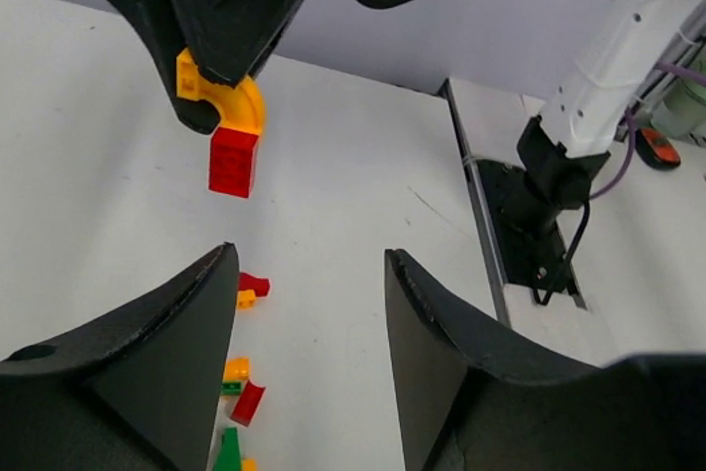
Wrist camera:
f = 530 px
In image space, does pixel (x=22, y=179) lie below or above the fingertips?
above

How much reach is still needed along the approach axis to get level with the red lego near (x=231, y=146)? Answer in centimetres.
roughly 5.2 centimetres

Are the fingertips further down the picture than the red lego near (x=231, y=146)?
yes

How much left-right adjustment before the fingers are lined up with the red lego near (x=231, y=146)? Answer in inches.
left: 1.2 inches

